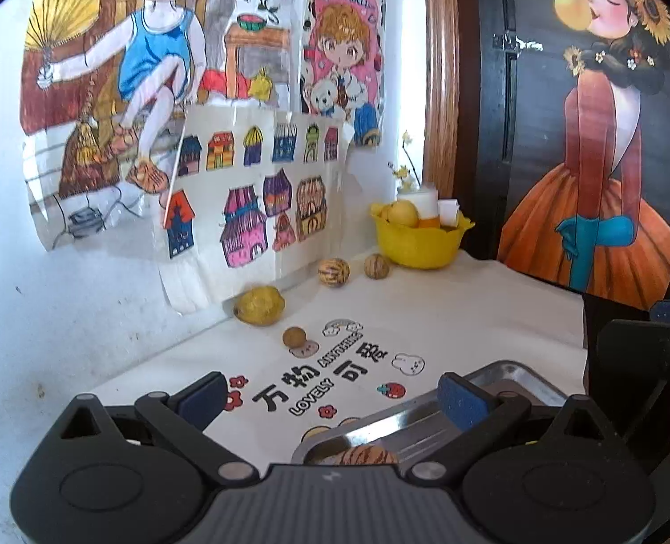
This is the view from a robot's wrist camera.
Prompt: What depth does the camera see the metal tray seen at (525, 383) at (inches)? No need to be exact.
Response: 13in

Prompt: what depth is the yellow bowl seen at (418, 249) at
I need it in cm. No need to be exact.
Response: 60cm

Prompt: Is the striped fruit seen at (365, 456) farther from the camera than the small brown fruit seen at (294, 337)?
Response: no

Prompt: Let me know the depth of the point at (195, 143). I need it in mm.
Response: 342mm

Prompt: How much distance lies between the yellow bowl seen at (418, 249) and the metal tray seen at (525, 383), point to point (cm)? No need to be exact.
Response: 33cm

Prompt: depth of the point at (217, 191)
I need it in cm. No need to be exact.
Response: 40cm

